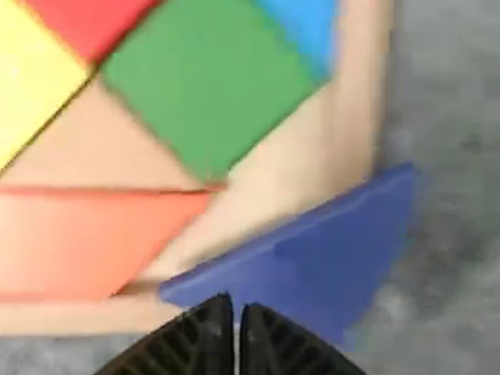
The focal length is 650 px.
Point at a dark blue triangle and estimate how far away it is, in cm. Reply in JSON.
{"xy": [309, 250], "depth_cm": 16.6}
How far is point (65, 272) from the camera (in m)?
0.167
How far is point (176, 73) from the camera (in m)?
0.159
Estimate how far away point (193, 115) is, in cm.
16.1
